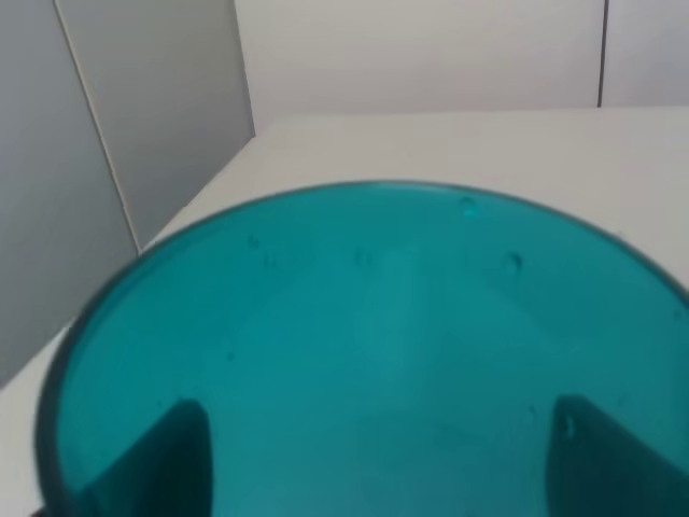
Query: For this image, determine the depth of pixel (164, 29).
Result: 23.6 inches
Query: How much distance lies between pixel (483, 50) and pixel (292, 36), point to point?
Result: 8.0 inches
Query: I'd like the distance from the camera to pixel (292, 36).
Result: 27.8 inches
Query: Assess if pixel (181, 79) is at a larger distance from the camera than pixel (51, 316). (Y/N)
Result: Y
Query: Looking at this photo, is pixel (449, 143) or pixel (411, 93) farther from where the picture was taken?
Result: Pixel (411, 93)
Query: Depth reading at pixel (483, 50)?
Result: 26.4 inches
